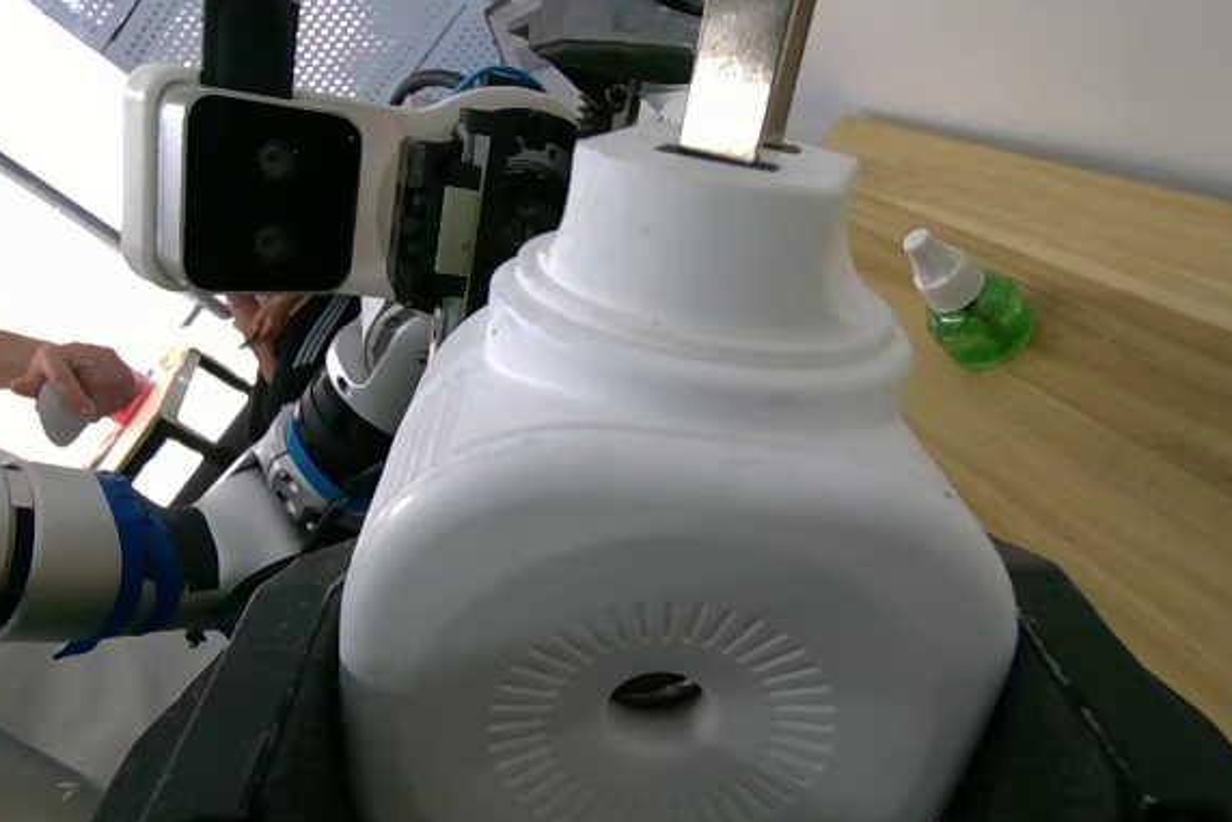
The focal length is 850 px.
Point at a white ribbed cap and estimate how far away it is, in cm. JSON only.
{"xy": [948, 279], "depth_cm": 41.0}
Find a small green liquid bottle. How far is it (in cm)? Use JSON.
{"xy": [982, 322], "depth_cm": 42.1}
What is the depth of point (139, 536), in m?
0.325
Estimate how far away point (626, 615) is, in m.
0.067
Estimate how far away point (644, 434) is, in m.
0.063
